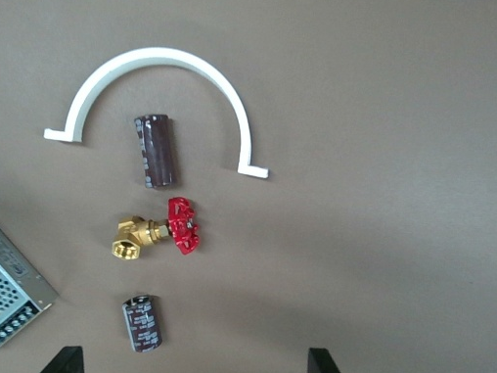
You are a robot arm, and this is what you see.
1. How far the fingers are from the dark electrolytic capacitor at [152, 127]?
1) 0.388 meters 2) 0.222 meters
2)
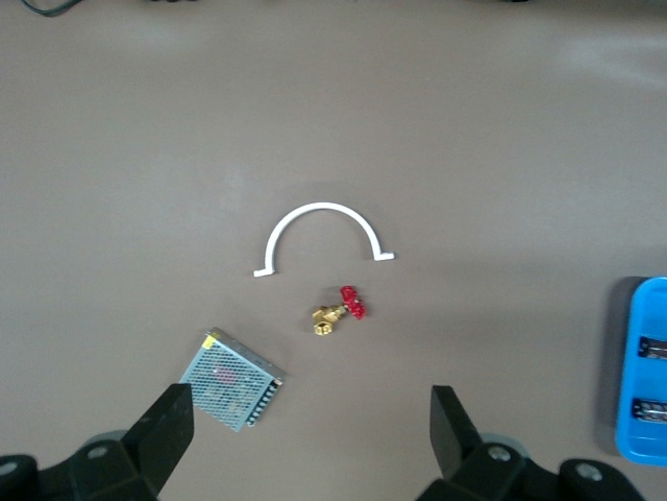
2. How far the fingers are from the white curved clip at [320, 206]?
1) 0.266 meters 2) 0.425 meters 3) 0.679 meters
2)
